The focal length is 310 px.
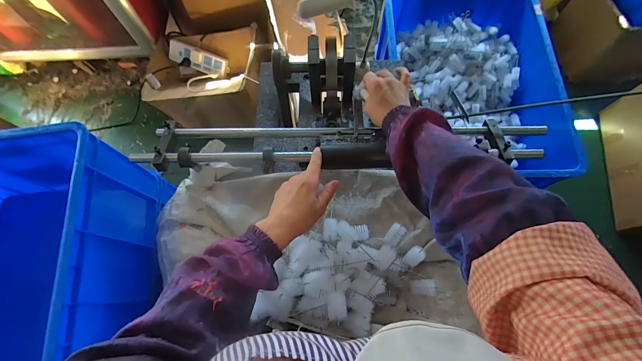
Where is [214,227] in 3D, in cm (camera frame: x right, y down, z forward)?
(-19.4, 8.5, 56.4)

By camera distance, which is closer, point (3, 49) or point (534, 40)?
point (534, 40)

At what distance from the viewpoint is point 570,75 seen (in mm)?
1263

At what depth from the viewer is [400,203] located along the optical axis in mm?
558

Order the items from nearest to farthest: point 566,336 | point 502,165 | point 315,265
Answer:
point 566,336, point 502,165, point 315,265

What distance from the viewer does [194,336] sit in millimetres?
309

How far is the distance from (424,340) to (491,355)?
0.039m

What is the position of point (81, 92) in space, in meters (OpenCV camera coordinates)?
(-1.138, -0.418, 1.473)

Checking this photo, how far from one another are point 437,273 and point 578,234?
0.298 m

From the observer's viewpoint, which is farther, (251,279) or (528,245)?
(251,279)

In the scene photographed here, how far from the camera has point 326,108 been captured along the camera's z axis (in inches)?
22.75

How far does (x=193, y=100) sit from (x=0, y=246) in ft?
2.202

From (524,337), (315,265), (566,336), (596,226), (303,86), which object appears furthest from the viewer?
(596,226)

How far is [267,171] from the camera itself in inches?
23.28

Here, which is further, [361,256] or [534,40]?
[534,40]

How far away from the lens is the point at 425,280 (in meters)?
0.521

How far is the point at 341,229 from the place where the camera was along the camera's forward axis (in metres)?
0.534

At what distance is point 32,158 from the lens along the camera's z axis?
0.616 meters

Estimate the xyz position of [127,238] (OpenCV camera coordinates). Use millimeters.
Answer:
(-433, 130, 694)

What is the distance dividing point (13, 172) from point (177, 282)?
0.614 metres

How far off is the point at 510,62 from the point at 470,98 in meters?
0.131

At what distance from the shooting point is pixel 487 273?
0.870 feet

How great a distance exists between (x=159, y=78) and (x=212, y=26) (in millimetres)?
293
